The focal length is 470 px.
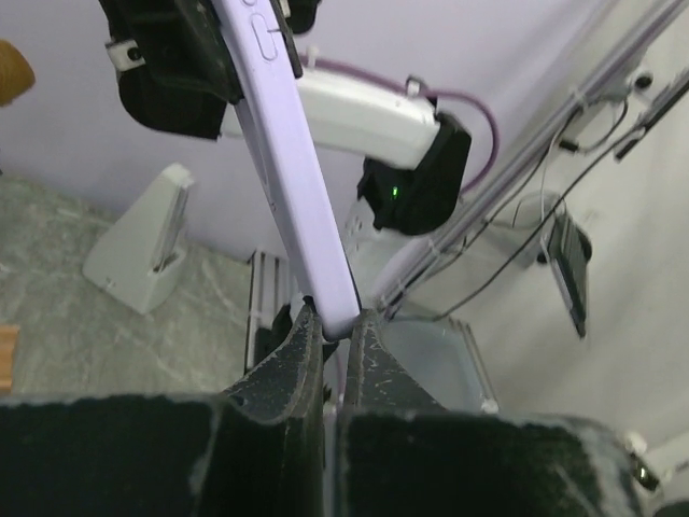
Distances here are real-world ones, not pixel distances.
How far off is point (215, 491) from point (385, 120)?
0.36m

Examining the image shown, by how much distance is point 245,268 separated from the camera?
844 millimetres

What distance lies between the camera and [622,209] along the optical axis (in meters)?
1.16

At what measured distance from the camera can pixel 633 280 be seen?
4.429 ft

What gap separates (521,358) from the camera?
148.5 cm

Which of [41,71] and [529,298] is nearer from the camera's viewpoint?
[41,71]

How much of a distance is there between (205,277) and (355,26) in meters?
0.46

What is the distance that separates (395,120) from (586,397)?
1.74 m

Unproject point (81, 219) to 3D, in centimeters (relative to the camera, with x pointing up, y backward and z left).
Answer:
(5.9, -71.1, 39.5)

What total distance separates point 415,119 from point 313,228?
0.27 metres

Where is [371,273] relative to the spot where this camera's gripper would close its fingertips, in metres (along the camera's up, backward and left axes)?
(0.002, -0.364, -0.031)

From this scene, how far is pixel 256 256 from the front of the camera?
881 millimetres

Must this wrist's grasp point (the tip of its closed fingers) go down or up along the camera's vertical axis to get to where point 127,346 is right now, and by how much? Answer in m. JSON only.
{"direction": "down", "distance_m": 0.094}

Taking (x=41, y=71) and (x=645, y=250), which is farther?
(x=645, y=250)

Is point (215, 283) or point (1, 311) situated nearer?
point (1, 311)

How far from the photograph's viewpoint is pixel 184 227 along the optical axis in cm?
63.5

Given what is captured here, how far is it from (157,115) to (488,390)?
93.1 cm

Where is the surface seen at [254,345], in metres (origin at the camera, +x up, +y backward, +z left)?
(-0.135, -0.727, 0.139)

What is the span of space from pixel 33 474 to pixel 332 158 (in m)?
0.77

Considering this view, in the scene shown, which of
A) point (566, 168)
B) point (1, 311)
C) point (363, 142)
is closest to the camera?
point (363, 142)

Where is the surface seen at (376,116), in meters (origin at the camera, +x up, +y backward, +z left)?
(0.112, -0.367, -0.025)

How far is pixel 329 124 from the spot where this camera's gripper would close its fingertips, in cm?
24.2

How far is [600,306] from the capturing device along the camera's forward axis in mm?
1403

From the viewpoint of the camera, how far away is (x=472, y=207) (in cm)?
86.5

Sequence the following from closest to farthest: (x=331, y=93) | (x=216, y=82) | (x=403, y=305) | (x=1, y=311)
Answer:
(x=216, y=82)
(x=331, y=93)
(x=1, y=311)
(x=403, y=305)

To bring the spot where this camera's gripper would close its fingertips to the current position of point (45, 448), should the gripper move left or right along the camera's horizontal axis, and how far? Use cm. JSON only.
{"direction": "left", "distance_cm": 2.1}

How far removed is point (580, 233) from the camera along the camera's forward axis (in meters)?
0.98
